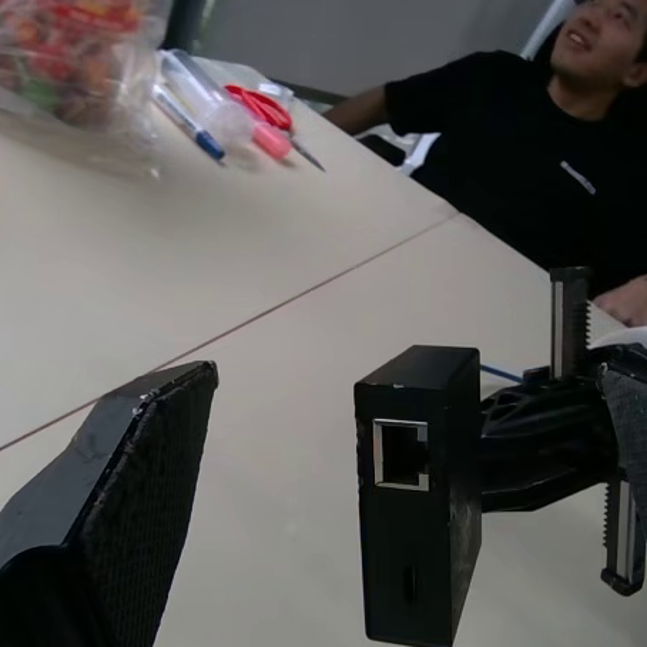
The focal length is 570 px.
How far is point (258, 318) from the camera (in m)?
0.331
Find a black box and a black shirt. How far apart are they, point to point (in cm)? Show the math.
Black box: at (418, 406), depth ≈ 10.7 cm
Black shirt: at (566, 187), depth ≈ 91.1 cm
Gap in the image plane ≈ 41.9 cm
Depth gap = 91.1 - 10.7 = 80.4 cm
Straight-line distance = √(gap in the image plane² + depth gap²) = √(41.9² + 80.4²) = 90.7 cm
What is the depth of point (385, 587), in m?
0.117
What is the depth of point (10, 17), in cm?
30.5
